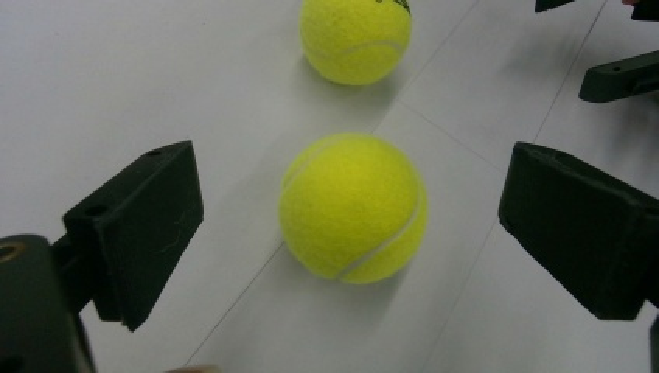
Prompt: Camera-to-spot at (437, 252) range? No need to be exact. Spell it out.
Response: One hundred ninety millimetres

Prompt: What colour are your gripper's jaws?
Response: Black

Prompt: Give the depth of the tennis ball at (353, 207) relative to the camera. No need to be exact. Spell it out.
Response: One hundred twenty-four millimetres

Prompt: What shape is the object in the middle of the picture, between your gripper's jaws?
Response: It is round, like a sphere.

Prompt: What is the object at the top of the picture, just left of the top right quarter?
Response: A tennis ball

